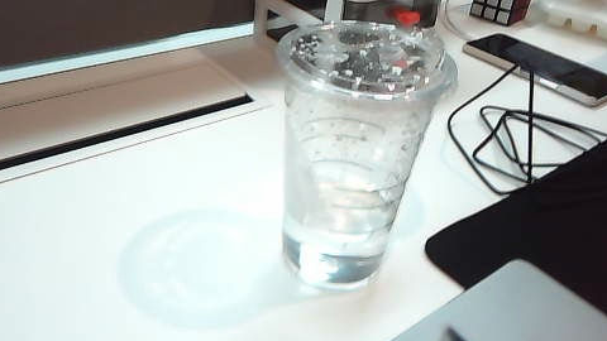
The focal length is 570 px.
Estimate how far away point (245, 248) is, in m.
0.377
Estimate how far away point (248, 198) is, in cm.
42.2
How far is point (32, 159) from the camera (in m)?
0.444
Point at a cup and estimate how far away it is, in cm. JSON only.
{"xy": [366, 82], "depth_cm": 27.6}
